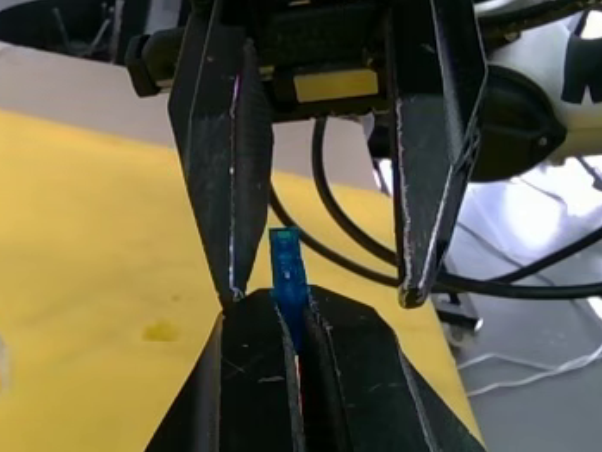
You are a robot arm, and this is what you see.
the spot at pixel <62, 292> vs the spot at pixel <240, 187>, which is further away The spot at pixel <62, 292>.
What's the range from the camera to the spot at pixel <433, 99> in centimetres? ~11.7 centimeters.
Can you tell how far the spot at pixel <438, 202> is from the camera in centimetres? ~10.7 centimeters.
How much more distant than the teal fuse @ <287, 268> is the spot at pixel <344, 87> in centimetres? ~6.2 centimeters.
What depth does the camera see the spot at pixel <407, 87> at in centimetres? ~11.8 centimeters.
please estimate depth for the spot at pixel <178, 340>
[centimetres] ~32.9 centimeters.
